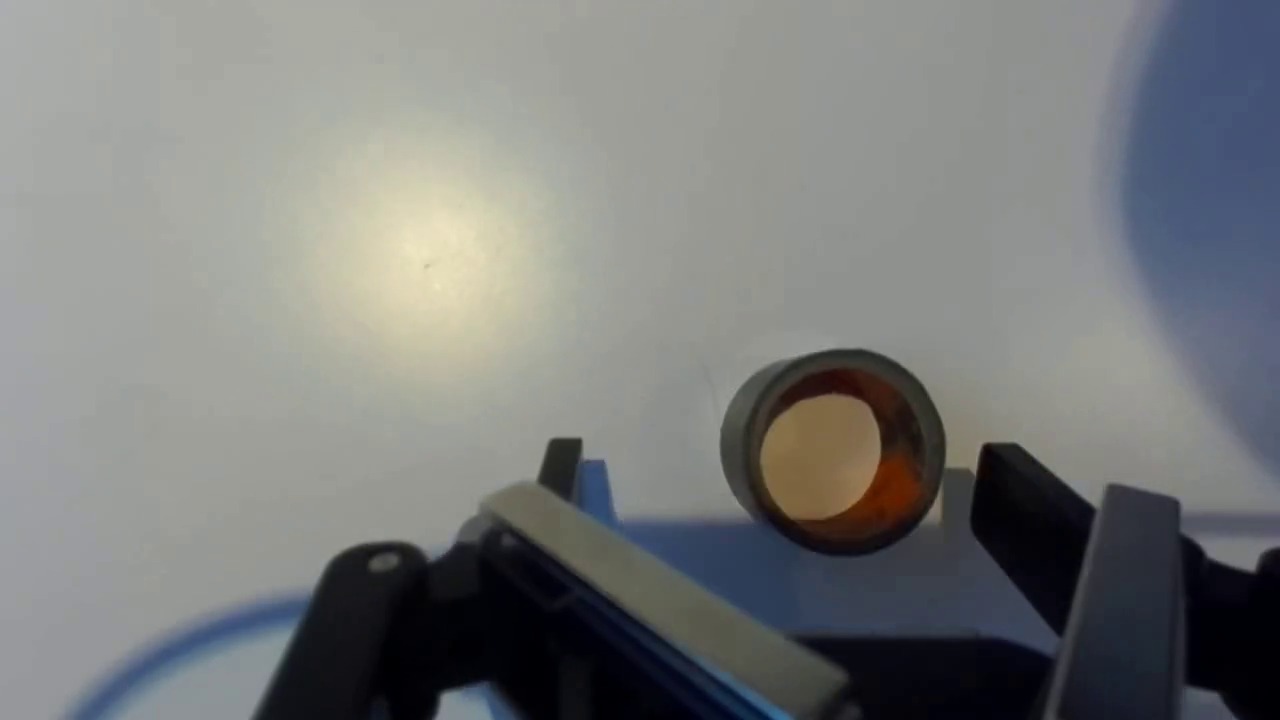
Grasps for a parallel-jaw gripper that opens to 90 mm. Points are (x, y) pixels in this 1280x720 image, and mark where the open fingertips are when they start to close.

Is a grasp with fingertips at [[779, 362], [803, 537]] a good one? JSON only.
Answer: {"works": false, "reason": "finger_hits_object"}

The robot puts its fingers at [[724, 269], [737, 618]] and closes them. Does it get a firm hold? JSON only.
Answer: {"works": false, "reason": "slips"}

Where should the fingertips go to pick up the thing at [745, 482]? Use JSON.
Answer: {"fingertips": [[803, 591], [837, 305]]}

